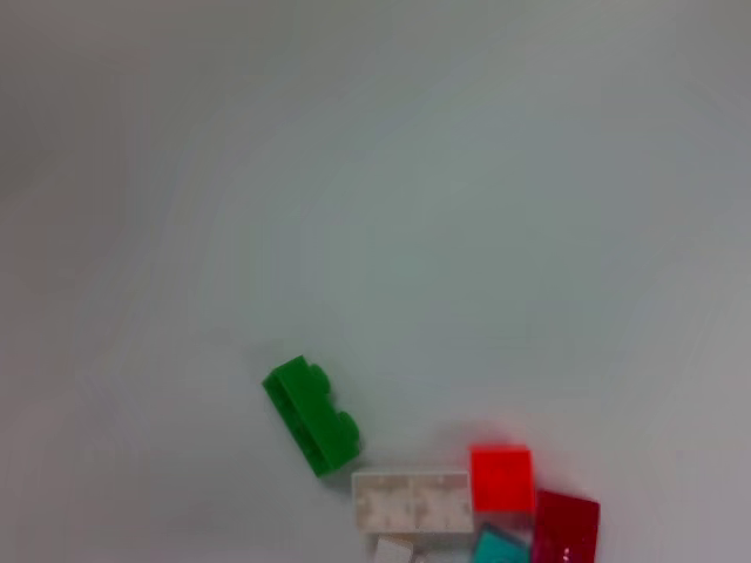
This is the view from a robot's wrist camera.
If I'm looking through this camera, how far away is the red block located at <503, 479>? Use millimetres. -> Estimated at 188mm.
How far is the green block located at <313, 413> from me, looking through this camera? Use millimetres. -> Around 192mm.
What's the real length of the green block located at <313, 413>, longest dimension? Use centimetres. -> close to 3.2cm
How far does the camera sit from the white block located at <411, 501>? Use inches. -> I'd estimate 7.5in.
